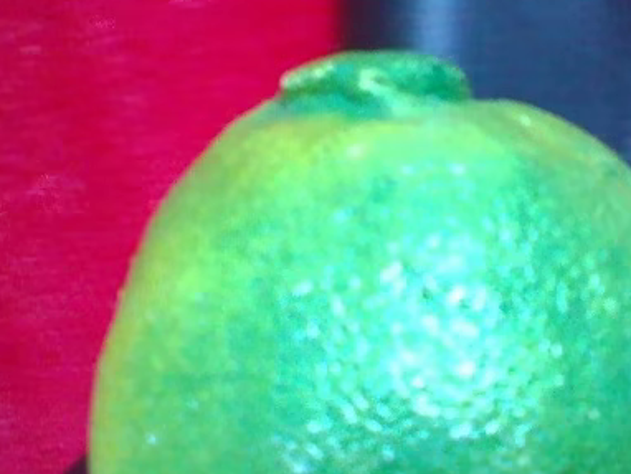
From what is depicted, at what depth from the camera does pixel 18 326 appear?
0.709ft

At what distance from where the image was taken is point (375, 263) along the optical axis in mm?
80

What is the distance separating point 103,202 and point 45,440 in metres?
0.053

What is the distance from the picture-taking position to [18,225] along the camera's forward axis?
8.45 inches

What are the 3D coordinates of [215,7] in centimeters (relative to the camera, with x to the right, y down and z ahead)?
(-2.1, -4.8, 21.1)

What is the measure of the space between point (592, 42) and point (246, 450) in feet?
0.402

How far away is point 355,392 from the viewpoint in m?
0.078

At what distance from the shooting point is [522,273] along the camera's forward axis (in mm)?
80

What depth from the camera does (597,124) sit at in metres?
0.179

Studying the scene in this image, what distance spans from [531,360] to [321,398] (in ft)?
0.056

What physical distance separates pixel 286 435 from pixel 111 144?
0.473 ft

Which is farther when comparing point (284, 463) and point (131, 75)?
point (131, 75)

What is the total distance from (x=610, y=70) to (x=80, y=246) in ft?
0.374

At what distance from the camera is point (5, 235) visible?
0.215 m

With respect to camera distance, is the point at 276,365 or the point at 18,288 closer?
the point at 276,365

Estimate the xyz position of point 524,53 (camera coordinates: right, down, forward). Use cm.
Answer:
(3.7, -3.2, 17.4)

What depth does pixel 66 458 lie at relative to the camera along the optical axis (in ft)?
0.716

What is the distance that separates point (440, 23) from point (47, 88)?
0.086 m

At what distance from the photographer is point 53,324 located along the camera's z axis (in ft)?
0.709

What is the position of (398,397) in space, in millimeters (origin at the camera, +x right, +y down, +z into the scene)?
(7, 13, 78)

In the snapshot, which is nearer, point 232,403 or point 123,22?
point 232,403
